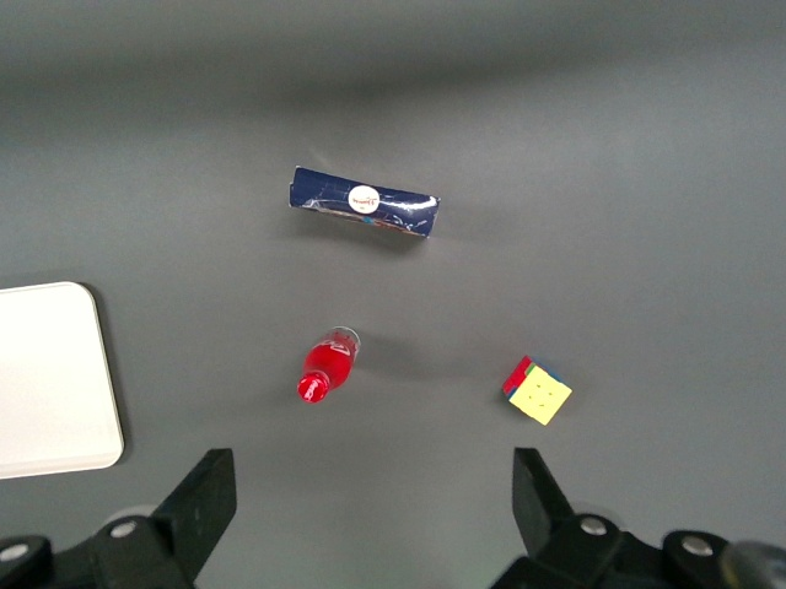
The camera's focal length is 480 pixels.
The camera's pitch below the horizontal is 82 deg.
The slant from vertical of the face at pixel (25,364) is 90 deg.
